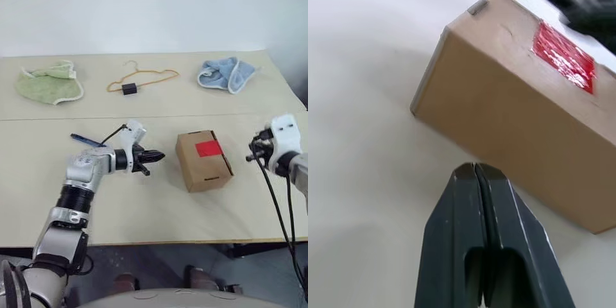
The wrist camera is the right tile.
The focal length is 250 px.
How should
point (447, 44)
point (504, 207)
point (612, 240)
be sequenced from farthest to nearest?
point (612, 240) → point (447, 44) → point (504, 207)

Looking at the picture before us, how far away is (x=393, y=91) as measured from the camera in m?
0.148

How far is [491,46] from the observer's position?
117 millimetres

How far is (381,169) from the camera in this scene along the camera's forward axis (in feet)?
0.391

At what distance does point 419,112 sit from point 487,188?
0.087m

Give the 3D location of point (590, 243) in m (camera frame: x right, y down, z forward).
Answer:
(0.077, 0.054, 0.153)

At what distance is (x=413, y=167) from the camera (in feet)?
0.414

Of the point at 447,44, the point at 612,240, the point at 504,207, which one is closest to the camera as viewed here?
the point at 504,207

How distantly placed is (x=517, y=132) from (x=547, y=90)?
25 millimetres

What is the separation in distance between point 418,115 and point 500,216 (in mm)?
98

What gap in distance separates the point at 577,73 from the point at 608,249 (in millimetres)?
110

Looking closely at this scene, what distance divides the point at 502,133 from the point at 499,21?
0.067 meters

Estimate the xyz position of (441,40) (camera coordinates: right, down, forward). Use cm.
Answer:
(-0.9, -5.1, 11.2)

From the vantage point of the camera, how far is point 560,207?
0.506 ft

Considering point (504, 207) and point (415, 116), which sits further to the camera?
point (415, 116)

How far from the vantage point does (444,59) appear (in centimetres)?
11.7

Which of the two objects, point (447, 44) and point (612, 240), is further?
point (612, 240)

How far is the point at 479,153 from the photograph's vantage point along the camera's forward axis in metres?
0.146

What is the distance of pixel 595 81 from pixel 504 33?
0.233 feet

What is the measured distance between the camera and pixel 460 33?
110mm

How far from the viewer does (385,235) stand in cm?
10.4

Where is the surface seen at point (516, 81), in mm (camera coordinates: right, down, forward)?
(25, -33, 115)
